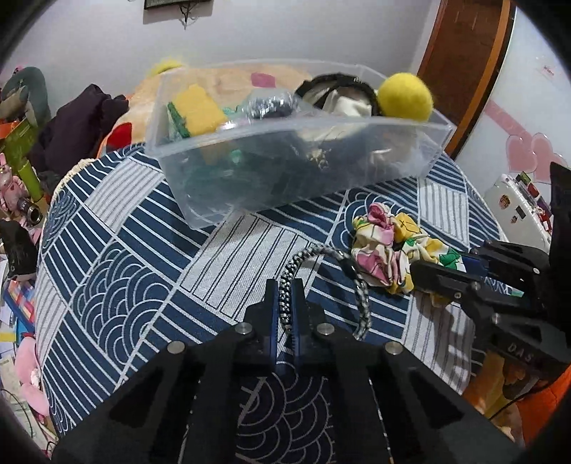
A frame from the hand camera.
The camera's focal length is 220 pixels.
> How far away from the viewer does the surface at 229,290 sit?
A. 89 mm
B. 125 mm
B
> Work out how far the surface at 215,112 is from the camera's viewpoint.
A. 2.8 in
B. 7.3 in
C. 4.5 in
C
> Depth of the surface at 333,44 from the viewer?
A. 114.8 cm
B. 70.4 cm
A
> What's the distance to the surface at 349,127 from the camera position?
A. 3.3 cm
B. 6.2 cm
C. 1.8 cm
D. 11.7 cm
D
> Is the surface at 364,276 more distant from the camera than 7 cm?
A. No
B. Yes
B
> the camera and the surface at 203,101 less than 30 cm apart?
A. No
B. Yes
B
